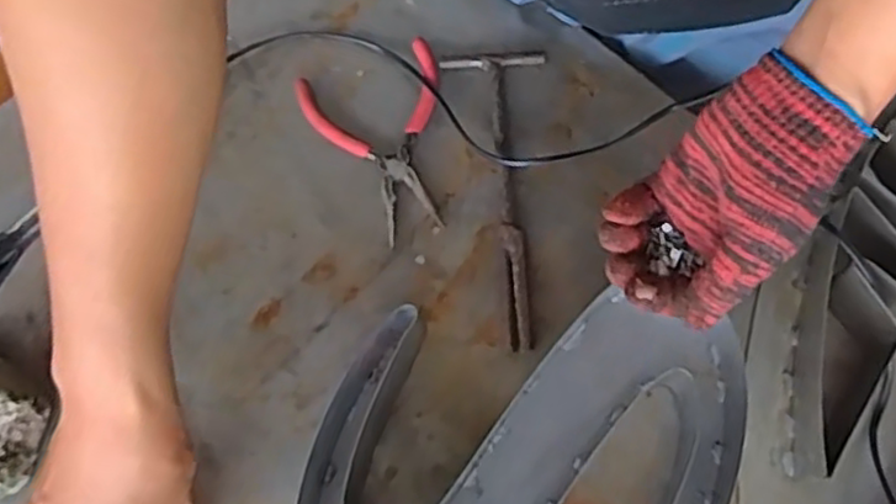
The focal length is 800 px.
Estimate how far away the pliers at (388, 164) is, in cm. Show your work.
Edge pixels: (422, 38), (390, 248)
Physical size across the line of sight ≈ 15.2 cm
Size in pixels = √((422 − 390)² + (248 − 38)²) = 212 px
Distance = focal length × physical size / size in pixels = 800 × 15.2 / 212 = 57.4 cm
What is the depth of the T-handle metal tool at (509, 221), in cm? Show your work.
Edge pixels: (511, 52), (511, 350)
Physical size across the line of sight ≈ 20.8 cm
Size in pixels = 350 − 52 = 298 px
Distance = focal length × physical size / size in pixels = 800 × 20.8 / 298 = 55.8 cm
